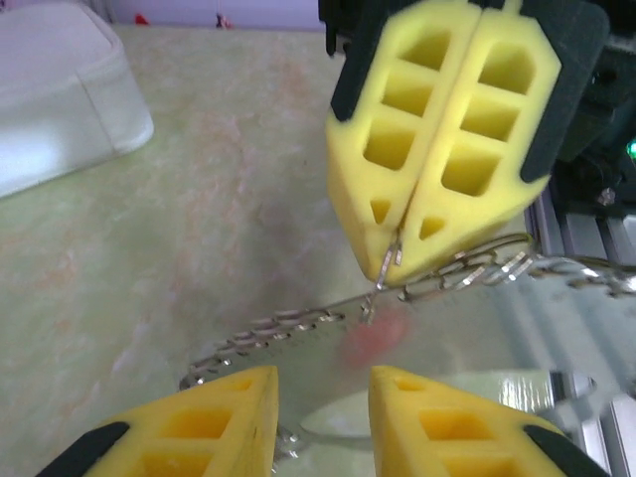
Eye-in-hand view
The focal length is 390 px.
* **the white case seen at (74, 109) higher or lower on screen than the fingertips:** higher
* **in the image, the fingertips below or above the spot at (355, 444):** above
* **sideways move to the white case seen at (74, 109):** left by 23.0 centimetres
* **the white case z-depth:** 35.4 centimetres
